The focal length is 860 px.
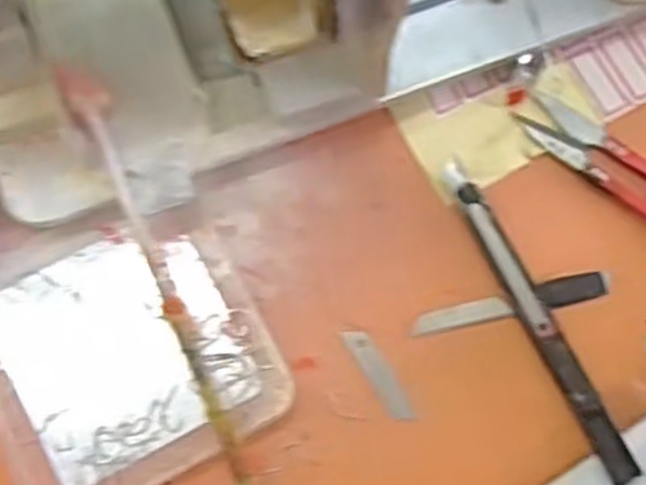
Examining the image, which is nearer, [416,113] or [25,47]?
[25,47]

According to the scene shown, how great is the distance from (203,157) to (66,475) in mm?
130

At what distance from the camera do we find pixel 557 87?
1.153 ft

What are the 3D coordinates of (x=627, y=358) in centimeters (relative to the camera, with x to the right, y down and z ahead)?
(11.8, 4.5, 32.8)

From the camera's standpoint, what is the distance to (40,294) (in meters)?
0.338

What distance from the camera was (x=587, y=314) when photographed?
0.330 metres

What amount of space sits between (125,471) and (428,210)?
0.507 ft

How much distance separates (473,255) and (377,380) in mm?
63

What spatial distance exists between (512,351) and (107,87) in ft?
0.620

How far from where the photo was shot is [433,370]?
1.087 ft

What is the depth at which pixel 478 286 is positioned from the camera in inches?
13.29

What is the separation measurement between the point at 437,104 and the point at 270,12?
0.149 m

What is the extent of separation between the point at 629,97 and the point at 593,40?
0.029 m

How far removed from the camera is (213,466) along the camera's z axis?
12.74 inches

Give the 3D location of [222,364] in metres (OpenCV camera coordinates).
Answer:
(-0.039, 0.047, 0.330)

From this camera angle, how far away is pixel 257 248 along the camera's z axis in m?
0.342

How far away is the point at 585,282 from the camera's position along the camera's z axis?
333 millimetres

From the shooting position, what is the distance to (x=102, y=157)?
0.327 meters

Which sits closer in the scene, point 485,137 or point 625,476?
point 625,476

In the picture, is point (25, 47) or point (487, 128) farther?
point (487, 128)

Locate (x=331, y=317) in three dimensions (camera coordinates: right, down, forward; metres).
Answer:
(0.003, 0.029, 0.334)
